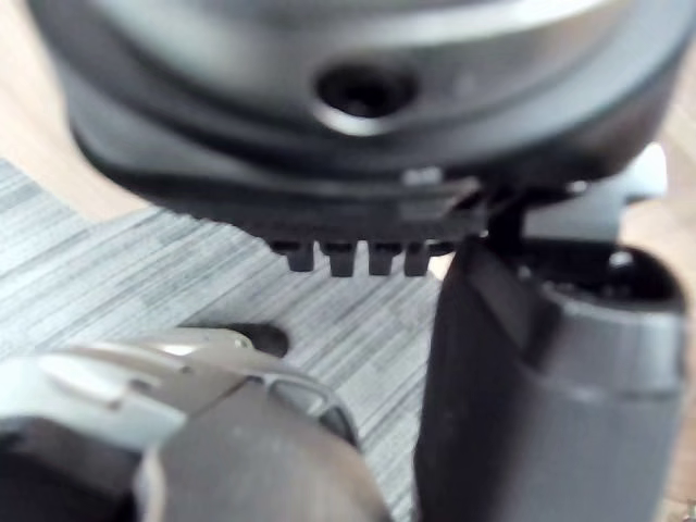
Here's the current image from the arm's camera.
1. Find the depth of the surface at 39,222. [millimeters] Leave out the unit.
526
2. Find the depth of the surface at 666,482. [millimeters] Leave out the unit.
49
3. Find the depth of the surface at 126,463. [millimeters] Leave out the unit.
74
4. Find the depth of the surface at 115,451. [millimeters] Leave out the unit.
76
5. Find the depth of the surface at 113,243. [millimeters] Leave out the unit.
538
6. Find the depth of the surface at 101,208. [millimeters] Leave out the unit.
489
